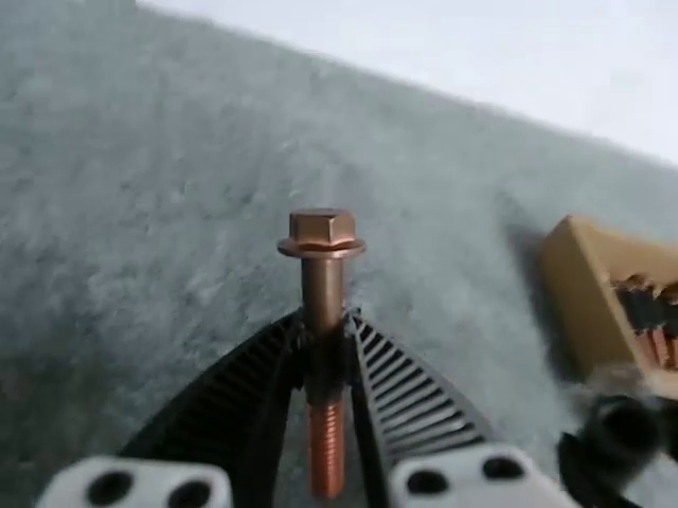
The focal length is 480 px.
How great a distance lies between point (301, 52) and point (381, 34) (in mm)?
73

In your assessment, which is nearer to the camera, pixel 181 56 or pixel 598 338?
pixel 598 338

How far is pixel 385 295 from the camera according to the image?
0.908 ft

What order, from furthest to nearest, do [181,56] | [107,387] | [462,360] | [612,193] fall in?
[612,193], [181,56], [462,360], [107,387]

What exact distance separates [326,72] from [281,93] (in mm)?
66

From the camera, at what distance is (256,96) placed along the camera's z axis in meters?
0.36

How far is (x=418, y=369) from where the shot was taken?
99 mm

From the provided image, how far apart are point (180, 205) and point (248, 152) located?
0.228 feet

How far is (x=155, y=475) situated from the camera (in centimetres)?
7.2

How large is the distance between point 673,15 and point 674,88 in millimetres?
94

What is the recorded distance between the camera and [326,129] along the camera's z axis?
0.36 metres

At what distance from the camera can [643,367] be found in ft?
0.86

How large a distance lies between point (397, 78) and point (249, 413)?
42.4 centimetres

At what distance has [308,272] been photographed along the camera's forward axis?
4.46 inches

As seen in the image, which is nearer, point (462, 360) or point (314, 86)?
point (462, 360)

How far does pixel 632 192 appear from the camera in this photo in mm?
490

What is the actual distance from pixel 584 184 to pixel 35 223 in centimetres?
44.7

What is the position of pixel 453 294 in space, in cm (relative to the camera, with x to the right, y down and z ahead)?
(7.1, 2.5, 29.8)

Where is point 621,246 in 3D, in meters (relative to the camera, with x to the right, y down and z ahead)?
(0.212, -0.006, 0.362)

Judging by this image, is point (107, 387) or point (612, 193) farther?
point (612, 193)

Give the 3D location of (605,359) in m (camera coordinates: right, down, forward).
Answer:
(0.155, 0.061, 0.281)

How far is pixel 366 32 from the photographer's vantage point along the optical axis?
0.42 meters

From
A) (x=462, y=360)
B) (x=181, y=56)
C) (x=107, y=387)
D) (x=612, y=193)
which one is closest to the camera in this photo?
(x=107, y=387)
